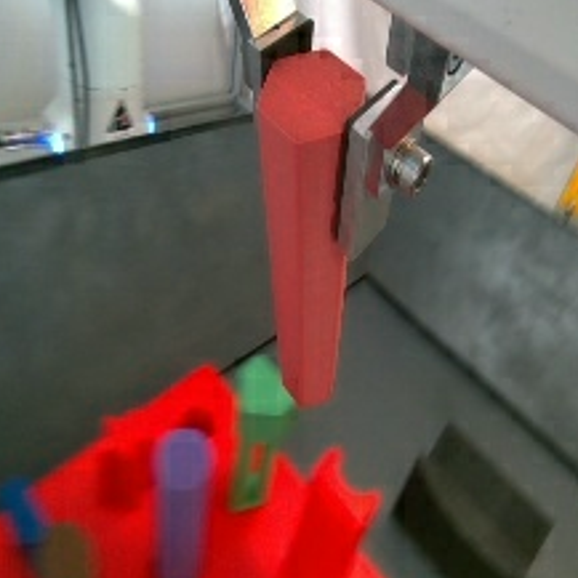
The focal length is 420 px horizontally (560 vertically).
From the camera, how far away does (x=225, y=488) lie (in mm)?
354

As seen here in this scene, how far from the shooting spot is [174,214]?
1.510 feet

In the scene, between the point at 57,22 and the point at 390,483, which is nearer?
the point at 390,483

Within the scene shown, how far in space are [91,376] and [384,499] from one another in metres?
0.305

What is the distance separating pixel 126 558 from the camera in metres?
0.307

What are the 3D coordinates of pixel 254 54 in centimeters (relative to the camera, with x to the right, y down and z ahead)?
(-1.0, -5.3, 12.4)

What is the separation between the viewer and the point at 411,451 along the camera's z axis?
47.8 cm

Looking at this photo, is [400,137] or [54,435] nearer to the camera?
[400,137]

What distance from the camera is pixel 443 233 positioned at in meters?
0.627

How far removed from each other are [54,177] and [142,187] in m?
0.084

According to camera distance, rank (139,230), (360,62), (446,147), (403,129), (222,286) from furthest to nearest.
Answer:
(360,62), (446,147), (222,286), (139,230), (403,129)

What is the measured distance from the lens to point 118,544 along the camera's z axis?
311 millimetres

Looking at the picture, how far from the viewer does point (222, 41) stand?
3.433 ft

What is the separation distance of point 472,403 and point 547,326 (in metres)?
0.127

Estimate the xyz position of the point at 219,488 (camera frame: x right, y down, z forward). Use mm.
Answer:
(-58, 126, 353)

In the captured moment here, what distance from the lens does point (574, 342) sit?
532mm

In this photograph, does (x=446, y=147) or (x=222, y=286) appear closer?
(x=222, y=286)

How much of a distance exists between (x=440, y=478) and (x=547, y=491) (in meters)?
0.137

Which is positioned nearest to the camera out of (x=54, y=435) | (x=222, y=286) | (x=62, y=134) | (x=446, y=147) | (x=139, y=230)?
(x=54, y=435)

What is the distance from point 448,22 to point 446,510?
37.1cm

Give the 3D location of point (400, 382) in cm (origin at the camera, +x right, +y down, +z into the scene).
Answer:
(14.5, 9.1, 54.2)

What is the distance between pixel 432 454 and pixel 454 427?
0.033 metres

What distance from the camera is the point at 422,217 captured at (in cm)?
64.5
